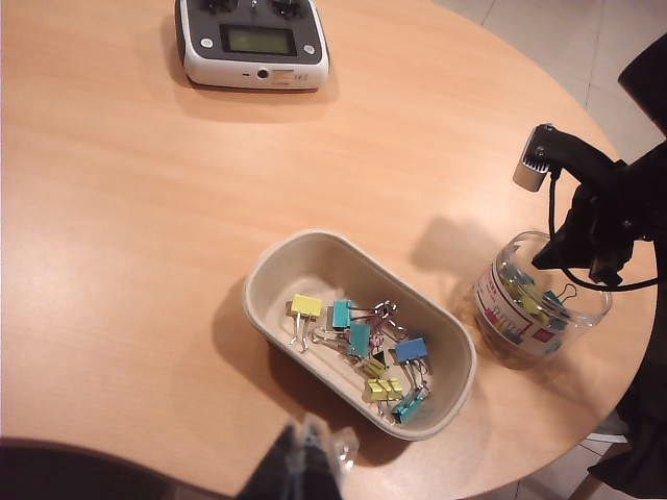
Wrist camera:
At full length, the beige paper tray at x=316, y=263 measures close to 0.186m.
